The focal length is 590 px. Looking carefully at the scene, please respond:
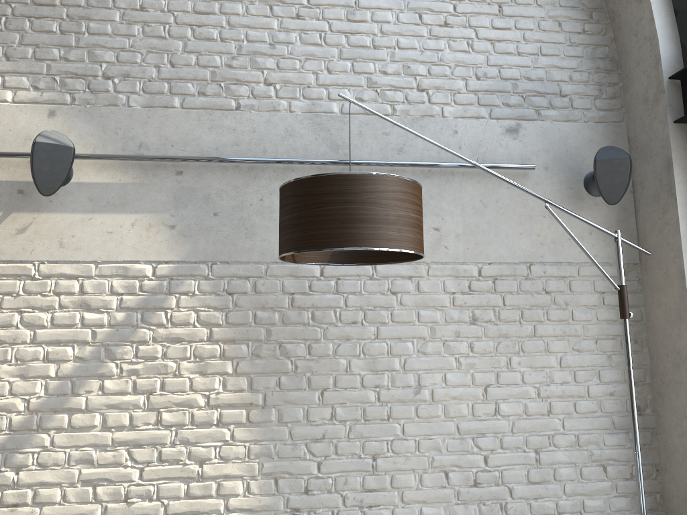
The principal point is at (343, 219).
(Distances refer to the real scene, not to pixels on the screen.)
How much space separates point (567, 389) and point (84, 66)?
2.95m

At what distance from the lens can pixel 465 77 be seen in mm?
3261

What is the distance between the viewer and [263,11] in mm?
3184

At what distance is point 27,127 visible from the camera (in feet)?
9.59

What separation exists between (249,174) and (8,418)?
1574 millimetres

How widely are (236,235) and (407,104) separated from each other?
1145 millimetres

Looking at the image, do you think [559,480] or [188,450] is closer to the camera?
[188,450]

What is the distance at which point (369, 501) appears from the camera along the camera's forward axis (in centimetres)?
281

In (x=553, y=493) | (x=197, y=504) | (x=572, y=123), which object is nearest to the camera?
(x=197, y=504)

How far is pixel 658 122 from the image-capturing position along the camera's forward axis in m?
3.06

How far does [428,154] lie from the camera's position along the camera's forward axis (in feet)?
10.3

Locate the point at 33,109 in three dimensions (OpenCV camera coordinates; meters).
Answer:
(-1.54, -0.54, 2.94)

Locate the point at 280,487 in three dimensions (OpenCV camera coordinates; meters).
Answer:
(-0.29, 1.26, 2.78)

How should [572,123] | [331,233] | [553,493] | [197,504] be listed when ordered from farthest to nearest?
[572,123] → [553,493] → [197,504] → [331,233]

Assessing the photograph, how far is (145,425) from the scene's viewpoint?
9.06 ft

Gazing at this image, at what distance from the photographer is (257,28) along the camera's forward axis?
10.4ft

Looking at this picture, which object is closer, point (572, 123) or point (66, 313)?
point (66, 313)

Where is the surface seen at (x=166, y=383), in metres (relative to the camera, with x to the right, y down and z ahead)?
(-0.83, 0.77, 2.80)

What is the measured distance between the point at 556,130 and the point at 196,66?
6.46 feet

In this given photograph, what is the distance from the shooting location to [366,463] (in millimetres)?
2841

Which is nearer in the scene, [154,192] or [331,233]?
[331,233]

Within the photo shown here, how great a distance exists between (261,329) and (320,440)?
0.60 m

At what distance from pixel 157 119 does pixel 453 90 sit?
157cm
